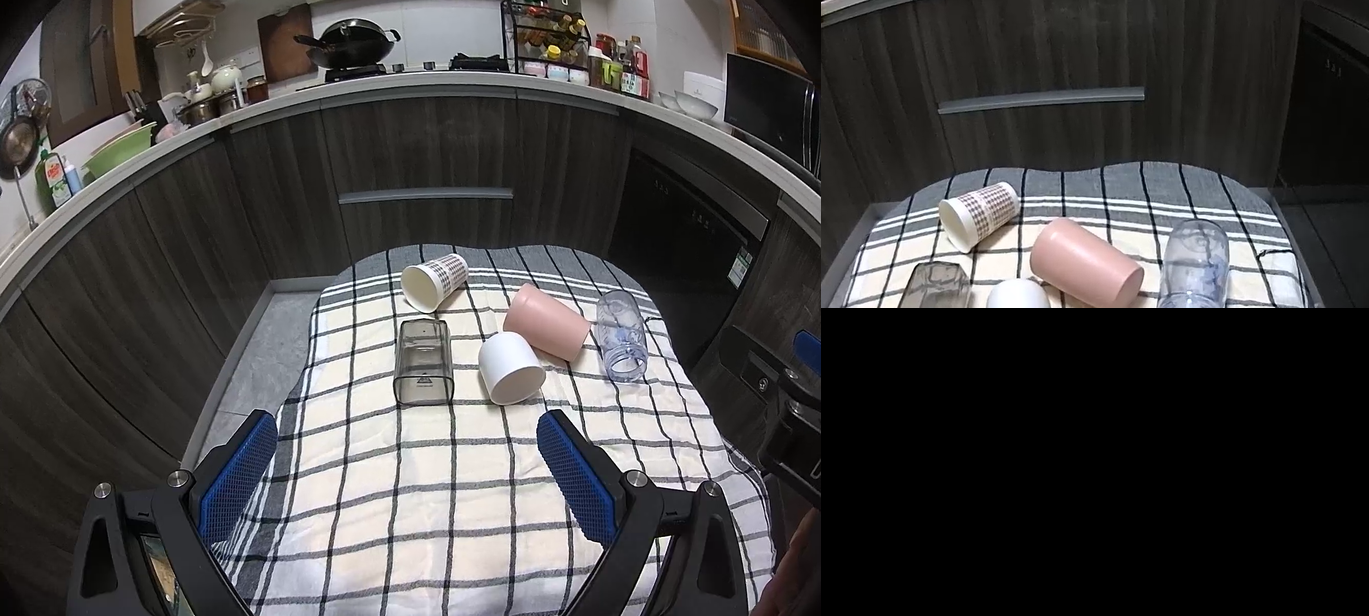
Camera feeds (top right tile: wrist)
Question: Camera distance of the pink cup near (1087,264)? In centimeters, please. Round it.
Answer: I'd say 39 cm.

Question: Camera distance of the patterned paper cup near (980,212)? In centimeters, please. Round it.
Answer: I'd say 48 cm.

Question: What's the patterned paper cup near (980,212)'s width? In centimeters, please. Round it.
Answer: It's about 6 cm across.

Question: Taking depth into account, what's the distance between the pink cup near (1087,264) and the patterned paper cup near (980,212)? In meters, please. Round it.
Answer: About 0.17 m, straight-line.

